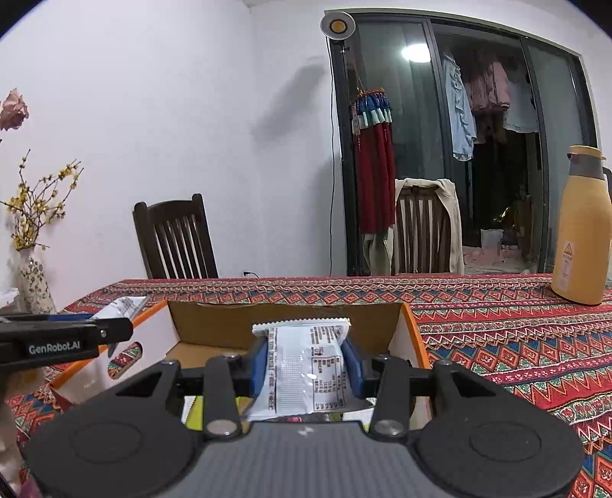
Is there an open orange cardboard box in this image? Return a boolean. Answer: True
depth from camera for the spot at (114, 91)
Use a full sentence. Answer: The image puts the spot at (114, 91) at a depth of 24.4 inches.
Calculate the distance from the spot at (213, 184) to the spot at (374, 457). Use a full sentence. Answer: The spot at (213, 184) and the spot at (374, 457) sit about 57.6 inches from each other.
